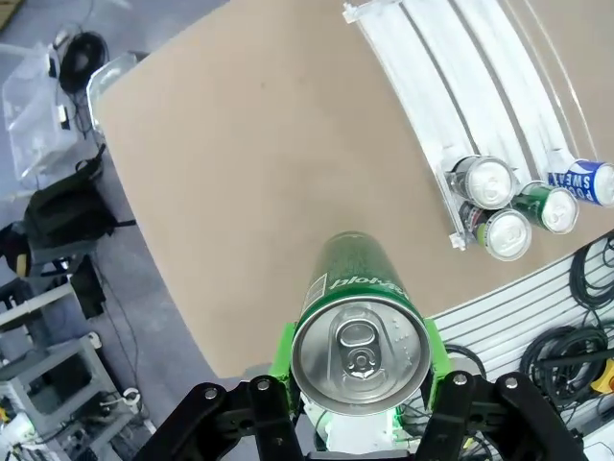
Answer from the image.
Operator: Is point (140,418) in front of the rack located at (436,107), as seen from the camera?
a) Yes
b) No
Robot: b
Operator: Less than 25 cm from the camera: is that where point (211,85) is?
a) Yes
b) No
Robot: b
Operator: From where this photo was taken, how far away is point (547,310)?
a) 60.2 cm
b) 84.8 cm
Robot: a
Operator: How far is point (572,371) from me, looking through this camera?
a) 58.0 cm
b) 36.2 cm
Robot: a
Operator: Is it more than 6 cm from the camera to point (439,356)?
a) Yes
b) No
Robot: a
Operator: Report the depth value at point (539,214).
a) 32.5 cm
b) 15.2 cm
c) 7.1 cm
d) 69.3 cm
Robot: a
